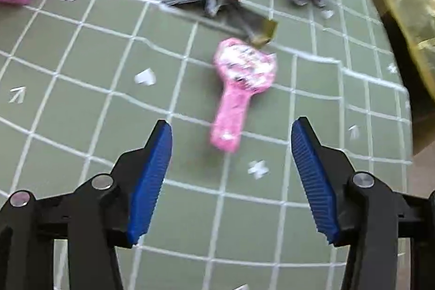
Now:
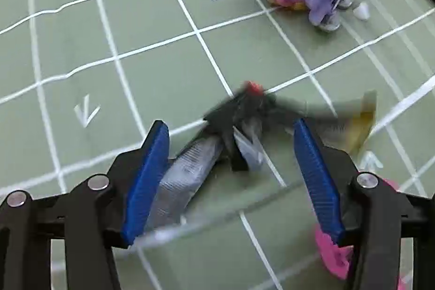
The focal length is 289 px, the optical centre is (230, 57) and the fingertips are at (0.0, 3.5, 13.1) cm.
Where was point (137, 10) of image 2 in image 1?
out of view
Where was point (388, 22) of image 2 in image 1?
[341, 29]
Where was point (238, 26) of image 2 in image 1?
out of view
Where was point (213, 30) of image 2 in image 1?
out of view
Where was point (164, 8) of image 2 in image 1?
out of view
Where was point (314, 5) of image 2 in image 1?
out of view
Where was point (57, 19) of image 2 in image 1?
out of view
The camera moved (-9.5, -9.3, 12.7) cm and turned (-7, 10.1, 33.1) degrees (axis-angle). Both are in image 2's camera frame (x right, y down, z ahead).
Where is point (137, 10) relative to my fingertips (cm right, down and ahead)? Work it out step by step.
Same point in image 1: out of view, so can't triangulate
Depth by eye ≈ 16.6 cm
Right of the camera ≈ -5.6 cm
Down from the camera ≈ -2.9 cm
Offset = (right, down, depth) − fingertips = (-5.6, -2.9, 16.6) − (0.0, 3.5, 13.1) = (-5.6, -6.4, 3.5) cm
Would the fingertips close on that exact spot? no
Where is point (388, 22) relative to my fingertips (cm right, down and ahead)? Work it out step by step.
Same point in image 1: (341, 29)
Lens distortion: too large to triangulate
Depth by eye ≈ 19.6 cm
Right of the camera ≈ 12.1 cm
Down from the camera ≈ -2.7 cm
Offset = (right, down, depth) − fingertips = (12.1, -2.7, 19.6) − (0.0, 3.5, 13.1) = (12.1, -6.2, 6.5) cm
Would the fingertips close on that exact spot? no
